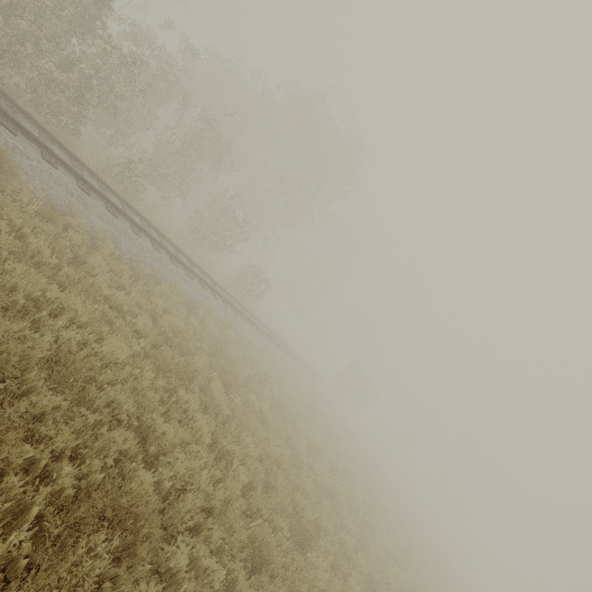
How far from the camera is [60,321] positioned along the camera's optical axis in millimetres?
4738

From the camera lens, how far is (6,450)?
9.16 ft

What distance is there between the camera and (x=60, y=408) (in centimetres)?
392

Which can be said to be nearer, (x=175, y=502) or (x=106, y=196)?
(x=175, y=502)

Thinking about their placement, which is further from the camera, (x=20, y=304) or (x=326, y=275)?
(x=326, y=275)

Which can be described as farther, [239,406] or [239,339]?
[239,339]

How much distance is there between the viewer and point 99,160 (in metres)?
13.1

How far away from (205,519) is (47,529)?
2702mm

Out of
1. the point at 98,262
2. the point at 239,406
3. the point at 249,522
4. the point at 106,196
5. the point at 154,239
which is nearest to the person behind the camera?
the point at 249,522

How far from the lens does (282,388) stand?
50.0 feet

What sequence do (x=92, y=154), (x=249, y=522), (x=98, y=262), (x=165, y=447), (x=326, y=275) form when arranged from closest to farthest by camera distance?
(x=165, y=447) → (x=249, y=522) → (x=98, y=262) → (x=92, y=154) → (x=326, y=275)

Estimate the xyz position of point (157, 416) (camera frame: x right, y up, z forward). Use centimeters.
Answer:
(-234, -204, 500)

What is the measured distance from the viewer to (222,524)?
15.8 feet

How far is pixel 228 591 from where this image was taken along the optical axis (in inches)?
179

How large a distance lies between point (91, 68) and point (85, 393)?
1169 centimetres

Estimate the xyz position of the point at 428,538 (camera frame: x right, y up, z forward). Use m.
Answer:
(10.12, -18.52, 22.58)

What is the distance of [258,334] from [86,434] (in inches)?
548

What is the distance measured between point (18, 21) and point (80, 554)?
13976mm

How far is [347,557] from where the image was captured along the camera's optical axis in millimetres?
8414

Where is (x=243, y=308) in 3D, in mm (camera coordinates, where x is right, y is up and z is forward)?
(-3399, -812, 19250)

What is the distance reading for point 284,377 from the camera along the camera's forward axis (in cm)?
1773

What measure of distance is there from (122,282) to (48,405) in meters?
4.92
